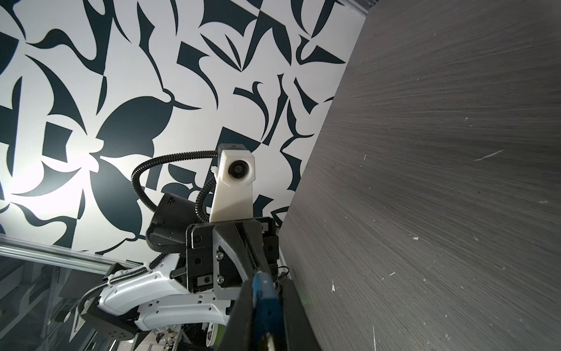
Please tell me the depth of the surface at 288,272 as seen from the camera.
I'd say 531 mm.
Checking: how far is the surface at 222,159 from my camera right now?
196 mm, roughly.
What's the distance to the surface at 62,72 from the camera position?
Somewhere near 516 mm.
